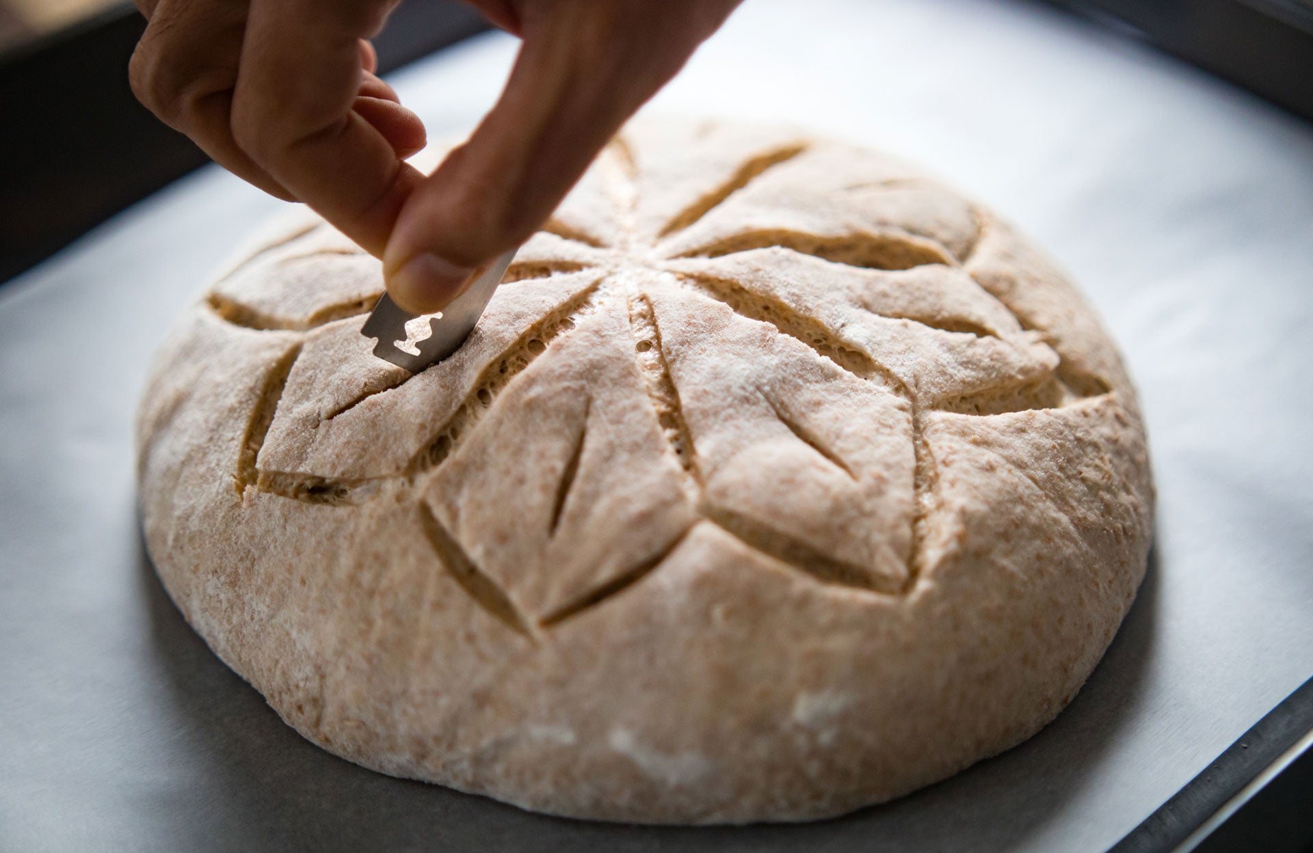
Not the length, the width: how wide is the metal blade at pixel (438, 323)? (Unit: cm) ~2.1 centimeters.
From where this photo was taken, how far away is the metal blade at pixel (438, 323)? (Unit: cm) ~30.2 centimeters.
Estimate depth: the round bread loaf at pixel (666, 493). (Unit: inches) ~11.0 inches.
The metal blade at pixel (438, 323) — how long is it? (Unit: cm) ~4.0 centimeters.
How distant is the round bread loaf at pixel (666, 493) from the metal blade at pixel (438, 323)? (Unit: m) ~0.070 meters.
